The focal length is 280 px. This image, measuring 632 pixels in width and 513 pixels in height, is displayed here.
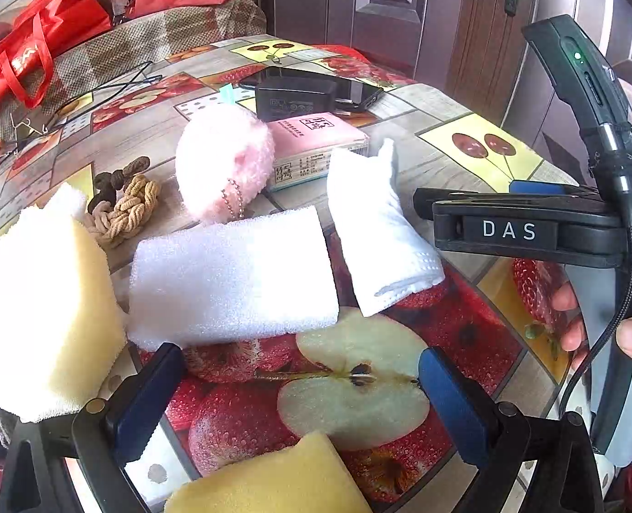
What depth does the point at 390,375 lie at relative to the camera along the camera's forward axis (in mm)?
106

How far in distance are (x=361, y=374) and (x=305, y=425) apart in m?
0.031

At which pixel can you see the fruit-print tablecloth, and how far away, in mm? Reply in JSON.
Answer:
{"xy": [351, 397], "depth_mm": 100}

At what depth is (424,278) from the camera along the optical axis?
10.8cm

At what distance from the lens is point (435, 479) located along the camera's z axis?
7.9 centimetres

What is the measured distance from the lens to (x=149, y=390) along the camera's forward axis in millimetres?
71

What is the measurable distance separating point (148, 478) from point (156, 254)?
0.099 metres

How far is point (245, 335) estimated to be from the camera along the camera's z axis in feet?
0.337

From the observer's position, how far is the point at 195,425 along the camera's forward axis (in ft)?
0.292

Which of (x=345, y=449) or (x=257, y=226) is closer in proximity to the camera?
(x=345, y=449)

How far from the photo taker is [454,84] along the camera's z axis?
367 mm

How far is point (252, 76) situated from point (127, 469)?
0.383 m

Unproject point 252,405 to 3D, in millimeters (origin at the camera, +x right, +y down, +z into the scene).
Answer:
(-24, 57, 96)

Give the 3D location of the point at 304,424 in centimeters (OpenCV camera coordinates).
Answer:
(-0.4, 6.3, 9.3)

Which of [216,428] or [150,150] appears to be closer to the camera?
[216,428]

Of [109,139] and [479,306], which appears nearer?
[479,306]

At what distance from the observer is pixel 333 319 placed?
0.107m

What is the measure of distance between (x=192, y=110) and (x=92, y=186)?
0.441ft
